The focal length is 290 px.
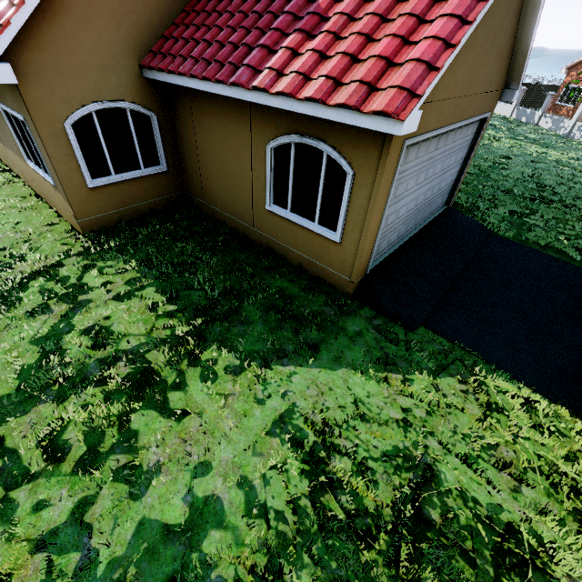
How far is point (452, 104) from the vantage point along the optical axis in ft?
17.3

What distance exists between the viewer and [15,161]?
8.94 meters

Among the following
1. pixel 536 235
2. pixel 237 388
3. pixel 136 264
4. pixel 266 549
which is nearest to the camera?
pixel 266 549

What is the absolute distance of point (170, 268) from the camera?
6.32 m

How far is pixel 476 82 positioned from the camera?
5.69 m

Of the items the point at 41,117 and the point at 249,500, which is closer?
the point at 249,500

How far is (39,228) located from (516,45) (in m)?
12.0

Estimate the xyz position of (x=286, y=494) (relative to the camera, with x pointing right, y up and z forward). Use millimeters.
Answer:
(-48, -2365, 3387)

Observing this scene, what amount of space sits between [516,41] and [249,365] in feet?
28.8

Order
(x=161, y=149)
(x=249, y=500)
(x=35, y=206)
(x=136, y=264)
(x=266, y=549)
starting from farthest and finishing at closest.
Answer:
(x=35, y=206) > (x=161, y=149) > (x=136, y=264) > (x=249, y=500) > (x=266, y=549)

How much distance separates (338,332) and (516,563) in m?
3.44

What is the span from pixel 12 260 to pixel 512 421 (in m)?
9.74

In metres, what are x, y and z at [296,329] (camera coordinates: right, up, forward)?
(0.09, -0.70, 5.30)

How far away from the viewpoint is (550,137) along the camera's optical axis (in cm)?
2053

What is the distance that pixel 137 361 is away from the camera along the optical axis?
4.58m

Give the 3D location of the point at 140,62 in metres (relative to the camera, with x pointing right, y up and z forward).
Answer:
(-3.28, 4.99, 6.35)

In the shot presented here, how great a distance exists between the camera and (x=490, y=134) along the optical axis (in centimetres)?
2061

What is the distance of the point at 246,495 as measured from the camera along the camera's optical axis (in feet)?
10.9

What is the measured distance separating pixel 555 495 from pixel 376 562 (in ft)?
8.52

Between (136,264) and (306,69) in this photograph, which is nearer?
(306,69)

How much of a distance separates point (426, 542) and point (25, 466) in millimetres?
4605

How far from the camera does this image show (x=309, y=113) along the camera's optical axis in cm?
428
